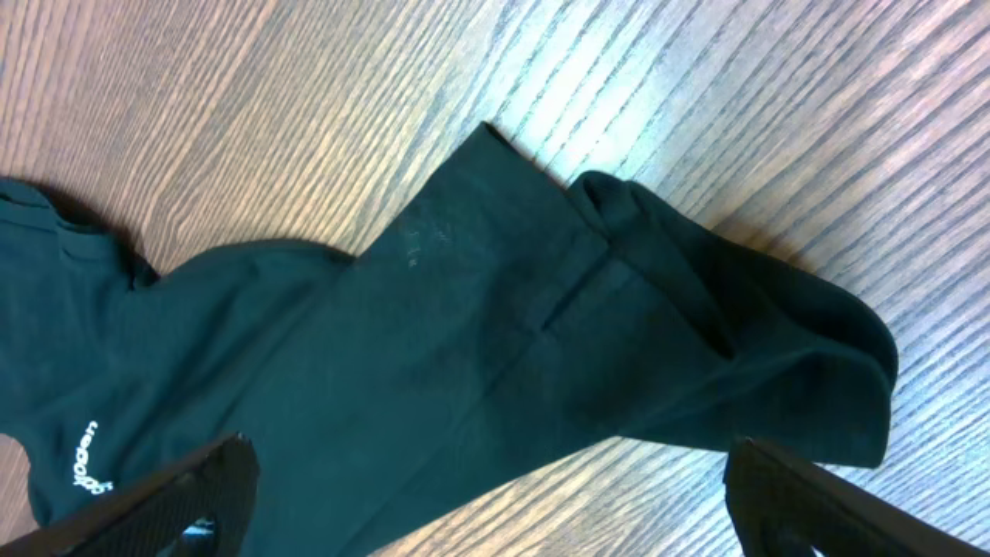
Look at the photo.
In gripper-forward terms, how far away is the black garment seen at (548, 319) from the tips?
=> 11.5cm
Looking at the image, is the black garment seen at (548, 319) situated on the gripper's left or right?
=> Right
